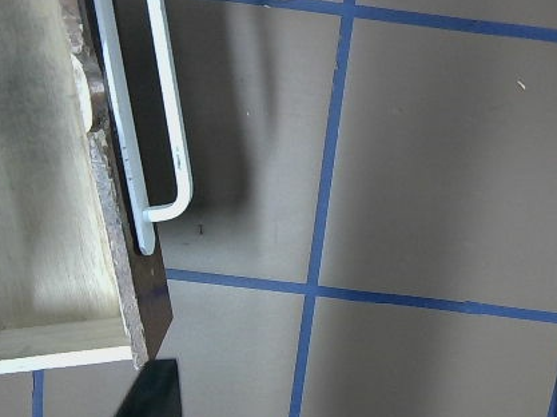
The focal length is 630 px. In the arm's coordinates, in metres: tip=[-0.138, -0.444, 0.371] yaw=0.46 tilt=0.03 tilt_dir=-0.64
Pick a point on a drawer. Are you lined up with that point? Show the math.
Drawer: at (19, 269)
Going straight down, the gripper lands at: (339, 161)
Gap right in the picture ≈ -0.216 m
Gap up in the picture ≈ -0.050 m
Picture right, in the arm's axes = (cos(yaw), sin(yaw)) = (cos(0.46), sin(0.46)) = (0.896, 0.444)
Picture up, in the arm's axes = (-sin(yaw), cos(yaw)) = (-0.444, 0.896)
Move = gap right · picture right + gap up · picture up = -0.216 · (0.896, 0.444) + (-0.050) · (-0.444, 0.896) = (-0.171, -0.141) m
New position = tip + move = (-0.138, -0.444) + (-0.171, -0.141) = (-0.309, -0.585) m
Distance to move = √((-0.171)² + (-0.141)²) = 0.222 m
Lined up (within 0.02 m)? 0.222 ≥ 0.02, so no
